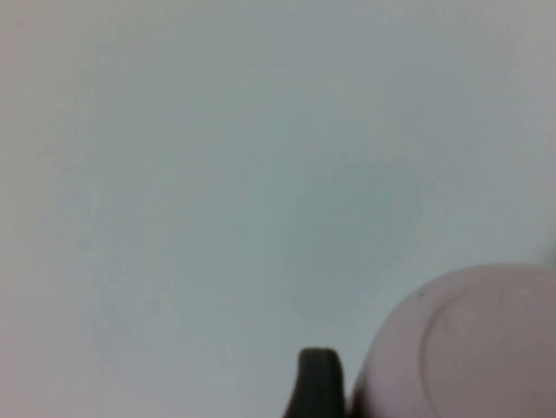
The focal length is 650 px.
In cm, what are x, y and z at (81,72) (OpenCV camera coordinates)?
(-10.8, -7.6, 35.9)

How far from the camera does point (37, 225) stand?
382mm

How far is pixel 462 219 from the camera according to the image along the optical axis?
471 millimetres

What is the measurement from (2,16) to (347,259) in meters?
0.261

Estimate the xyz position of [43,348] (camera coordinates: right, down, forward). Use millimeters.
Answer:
(-149, 89, 413)

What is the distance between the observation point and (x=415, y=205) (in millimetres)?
454

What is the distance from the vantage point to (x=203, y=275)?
42.4cm

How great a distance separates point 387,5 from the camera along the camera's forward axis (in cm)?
39.8

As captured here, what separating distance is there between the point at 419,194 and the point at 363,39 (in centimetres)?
11.5

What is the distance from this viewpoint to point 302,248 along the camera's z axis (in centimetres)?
43.9

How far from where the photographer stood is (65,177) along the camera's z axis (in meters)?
0.376

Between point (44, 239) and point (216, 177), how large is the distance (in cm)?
10.9

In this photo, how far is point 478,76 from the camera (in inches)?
17.02

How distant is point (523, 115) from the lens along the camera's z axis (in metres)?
0.453

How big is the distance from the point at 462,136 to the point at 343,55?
0.345 feet

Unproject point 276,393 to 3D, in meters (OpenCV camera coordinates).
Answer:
(-0.001, 0.134, 0.475)

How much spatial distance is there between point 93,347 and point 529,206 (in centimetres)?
32.3

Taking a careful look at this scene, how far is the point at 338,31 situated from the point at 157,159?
132 mm
